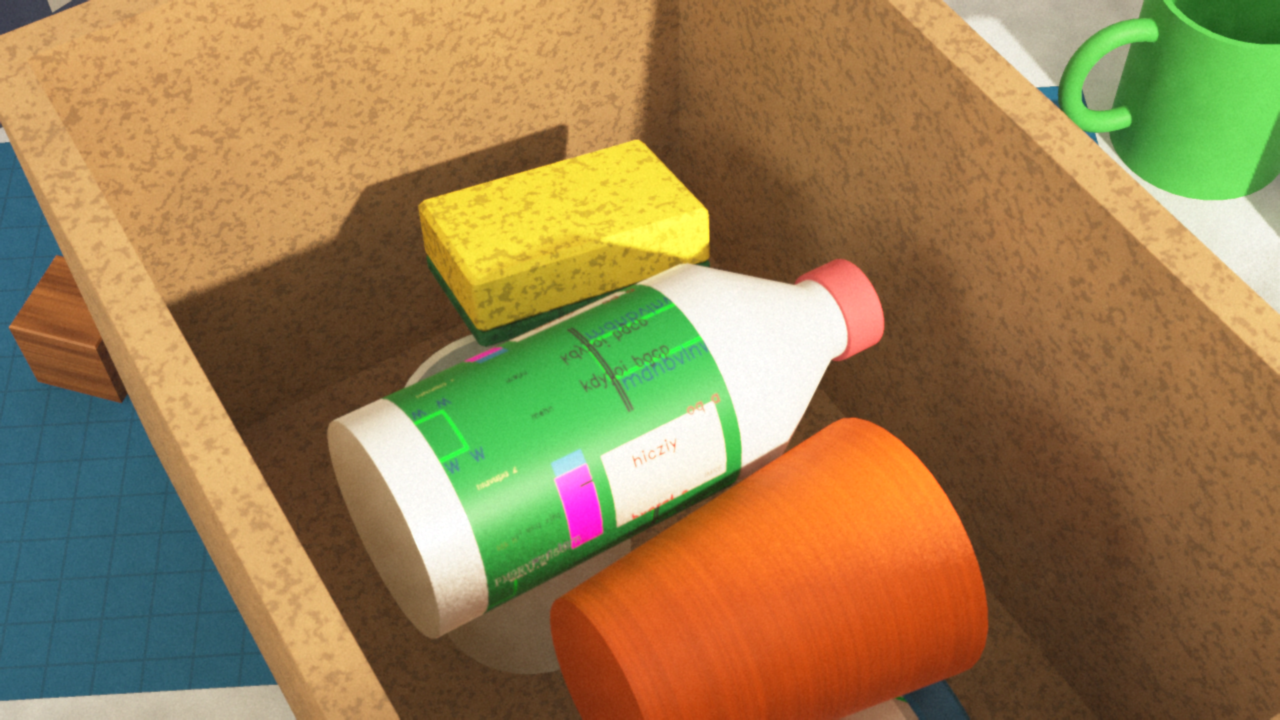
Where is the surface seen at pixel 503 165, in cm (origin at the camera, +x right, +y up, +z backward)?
(-5.4, 7.6, -65.2)

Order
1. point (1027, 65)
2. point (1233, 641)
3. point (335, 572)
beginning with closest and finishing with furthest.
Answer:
point (1233, 641), point (335, 572), point (1027, 65)

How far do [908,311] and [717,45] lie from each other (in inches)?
5.02

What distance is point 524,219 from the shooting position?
0.569 meters

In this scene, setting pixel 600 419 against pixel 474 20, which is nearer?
pixel 600 419

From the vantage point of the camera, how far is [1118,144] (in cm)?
76.1

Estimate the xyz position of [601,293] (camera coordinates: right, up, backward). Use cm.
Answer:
(-1.3, 2.3, -56.9)

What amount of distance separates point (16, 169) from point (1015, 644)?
496mm

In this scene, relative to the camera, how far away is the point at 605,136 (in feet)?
2.208

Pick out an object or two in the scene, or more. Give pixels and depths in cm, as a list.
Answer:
- mug (1190, 95): 70.4 cm
- cup (783, 595): 45.0 cm

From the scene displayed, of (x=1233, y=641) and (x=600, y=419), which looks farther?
(x=1233, y=641)

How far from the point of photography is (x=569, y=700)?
0.607 meters

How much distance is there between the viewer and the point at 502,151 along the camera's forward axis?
2.118 ft

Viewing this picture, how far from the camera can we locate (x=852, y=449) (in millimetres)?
479

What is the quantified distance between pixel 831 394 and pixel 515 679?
0.175 m

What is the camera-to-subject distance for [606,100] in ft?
2.157

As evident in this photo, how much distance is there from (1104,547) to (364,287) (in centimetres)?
30.0

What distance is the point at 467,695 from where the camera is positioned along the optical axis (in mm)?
609
